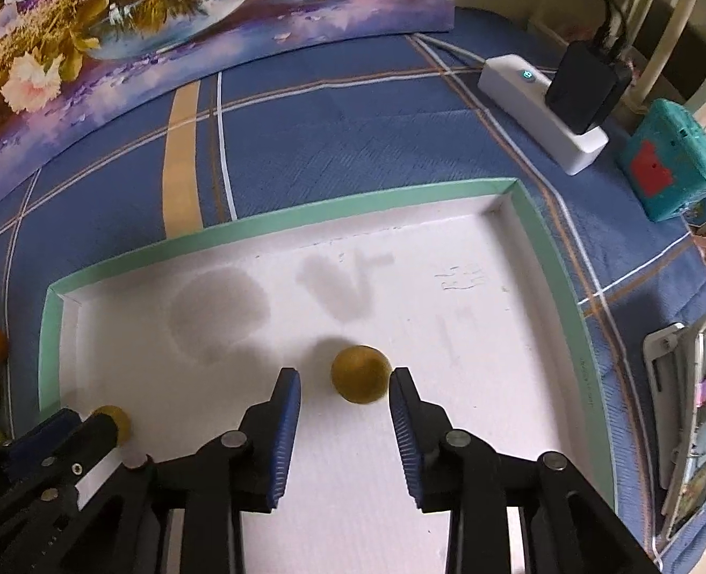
camera-to-point [256, 258] distance - 0.173 m
depth reading for point [510, 82] - 0.200 m
distance camera to point [413, 545] - 0.121 m
range to the tray near [285, 225] - 0.160 m
point [191, 137] distance to camera - 0.206 m
